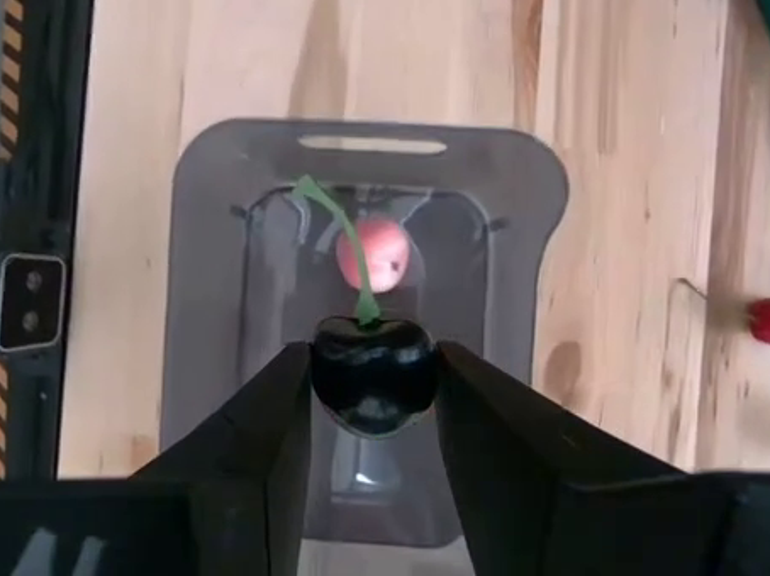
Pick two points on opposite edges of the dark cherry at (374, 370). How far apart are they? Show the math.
Actual span ≈ 2.2 cm
Opposite edges: (370, 437), (377, 321)
Apparent span = √((377 − 370)² + (437 − 321)²) = 116 px
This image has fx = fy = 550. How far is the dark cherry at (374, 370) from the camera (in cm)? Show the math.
Depth = focal length × actual span ÷ apparent span = 550 × 2.2 ÷ 116 = 10.4 cm
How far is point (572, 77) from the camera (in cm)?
27.0
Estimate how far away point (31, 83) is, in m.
0.278
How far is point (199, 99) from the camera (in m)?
0.280
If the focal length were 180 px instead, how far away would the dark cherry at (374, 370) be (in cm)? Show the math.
Depth = focal length × actual span ÷ apparent span = 180 × 2.2 ÷ 116 = 3.4 cm
